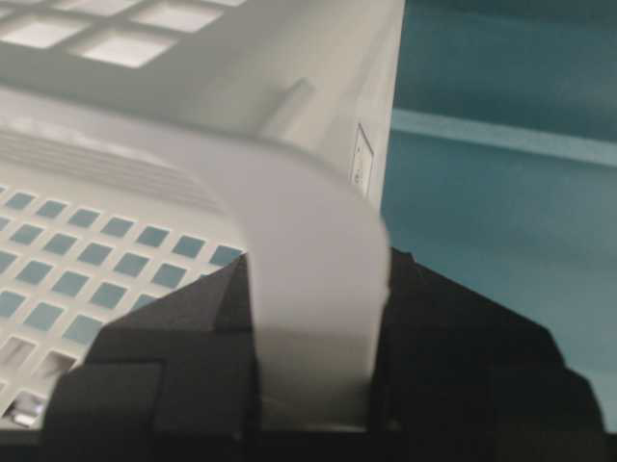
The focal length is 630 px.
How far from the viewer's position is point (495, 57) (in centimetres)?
32.7

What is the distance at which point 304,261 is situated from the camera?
8.8 centimetres

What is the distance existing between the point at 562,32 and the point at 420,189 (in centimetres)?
11.8

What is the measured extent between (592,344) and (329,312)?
0.36 meters

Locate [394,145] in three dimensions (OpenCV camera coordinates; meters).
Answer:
(0.054, -0.056, 0.375)

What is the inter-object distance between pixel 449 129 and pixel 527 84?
0.05 m

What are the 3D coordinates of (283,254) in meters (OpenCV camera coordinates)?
(-0.003, 0.002, 0.087)

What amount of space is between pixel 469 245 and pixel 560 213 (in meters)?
0.06

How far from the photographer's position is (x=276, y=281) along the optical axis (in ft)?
0.30

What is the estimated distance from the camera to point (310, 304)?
92 millimetres

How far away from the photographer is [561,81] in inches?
12.69

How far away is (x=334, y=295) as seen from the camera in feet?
0.30

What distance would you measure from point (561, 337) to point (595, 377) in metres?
0.04

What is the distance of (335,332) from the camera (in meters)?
0.09

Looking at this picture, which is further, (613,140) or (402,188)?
(402,188)

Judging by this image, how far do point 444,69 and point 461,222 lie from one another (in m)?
0.10

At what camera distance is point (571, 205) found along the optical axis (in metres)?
0.36

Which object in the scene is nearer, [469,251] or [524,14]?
[524,14]

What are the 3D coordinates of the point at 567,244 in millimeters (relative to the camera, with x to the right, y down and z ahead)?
(156, 3, 371)

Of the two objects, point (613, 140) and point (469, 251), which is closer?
point (613, 140)

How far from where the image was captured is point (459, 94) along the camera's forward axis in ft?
1.13
